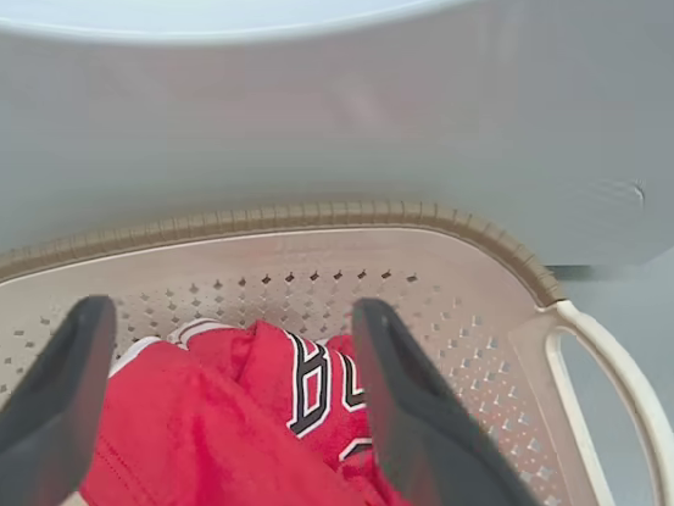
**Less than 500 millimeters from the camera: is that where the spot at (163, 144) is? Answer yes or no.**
yes

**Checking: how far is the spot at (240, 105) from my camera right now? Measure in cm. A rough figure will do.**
Somewhere near 20 centimeters.

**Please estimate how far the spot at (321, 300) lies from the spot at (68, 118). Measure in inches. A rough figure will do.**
Approximately 5 inches.

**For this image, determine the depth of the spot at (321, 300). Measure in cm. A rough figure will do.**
28 centimeters from the camera.

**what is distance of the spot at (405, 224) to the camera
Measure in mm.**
242 millimeters, roughly.

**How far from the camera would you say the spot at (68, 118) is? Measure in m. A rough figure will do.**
The spot at (68, 118) sits about 0.19 meters away.

